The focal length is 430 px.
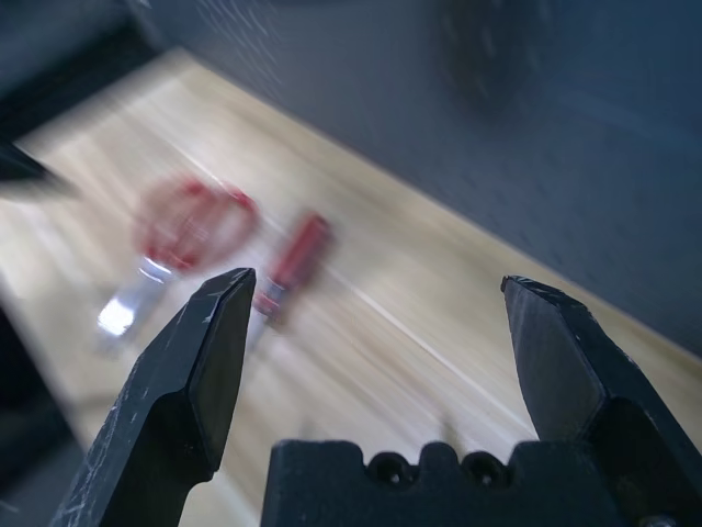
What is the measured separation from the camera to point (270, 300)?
1.024 ft

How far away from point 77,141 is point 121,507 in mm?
517

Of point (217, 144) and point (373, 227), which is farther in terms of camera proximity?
point (217, 144)

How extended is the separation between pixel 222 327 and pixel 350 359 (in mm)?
196

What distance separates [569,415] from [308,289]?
0.244 meters

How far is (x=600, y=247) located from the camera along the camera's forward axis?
0.832 ft

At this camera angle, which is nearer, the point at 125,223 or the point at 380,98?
the point at 380,98

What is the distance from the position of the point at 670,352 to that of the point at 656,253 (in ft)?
0.222

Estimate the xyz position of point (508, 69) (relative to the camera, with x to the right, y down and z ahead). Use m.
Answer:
(0.086, -0.102, 0.226)

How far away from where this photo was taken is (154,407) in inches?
2.89

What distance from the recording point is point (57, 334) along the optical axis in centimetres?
32.7

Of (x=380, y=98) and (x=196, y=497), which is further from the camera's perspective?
(x=380, y=98)

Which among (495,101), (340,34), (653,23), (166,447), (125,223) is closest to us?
(166,447)

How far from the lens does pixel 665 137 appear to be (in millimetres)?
188

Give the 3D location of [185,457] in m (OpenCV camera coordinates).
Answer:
(-0.030, 0.037, 0.083)

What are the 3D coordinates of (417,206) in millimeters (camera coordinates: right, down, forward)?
(59, -46, 353)

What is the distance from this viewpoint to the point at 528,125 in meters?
0.238

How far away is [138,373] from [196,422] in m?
0.014

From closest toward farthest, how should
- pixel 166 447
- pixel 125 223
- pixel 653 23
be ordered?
pixel 166 447 → pixel 653 23 → pixel 125 223

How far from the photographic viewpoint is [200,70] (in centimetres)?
52.6

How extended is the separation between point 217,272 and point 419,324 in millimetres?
162

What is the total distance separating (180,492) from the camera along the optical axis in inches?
3.21

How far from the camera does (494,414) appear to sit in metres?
0.249
